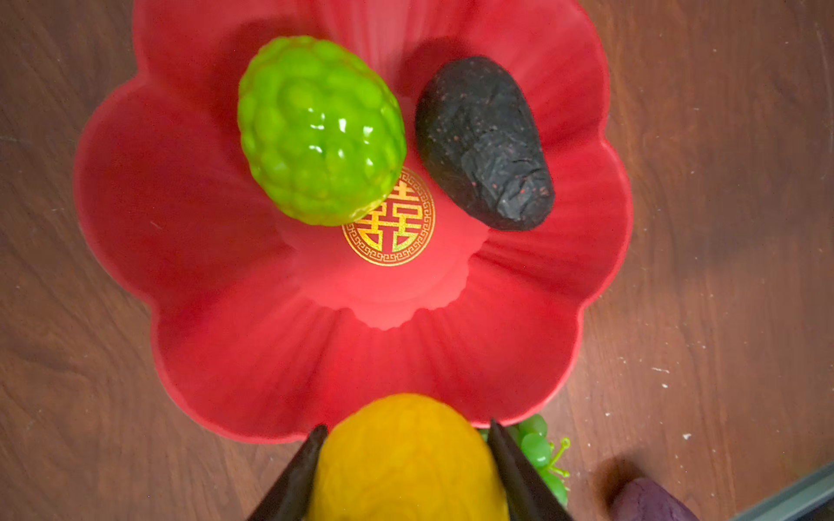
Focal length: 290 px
Query: How wide does the hand have to open to take the dark avocado at (479, 145)? Report lengths in inches.
Result: Approximately 2.3 in.
Query: Checking: how far is the fruit bowl at (305, 321) from my camera right now? Report lengths in inches.
Result: It's about 7.0 in away.
Query: distance from camera to the lemon at (406, 465)? Report lengths in inches.
Result: Maybe 2.6 in.
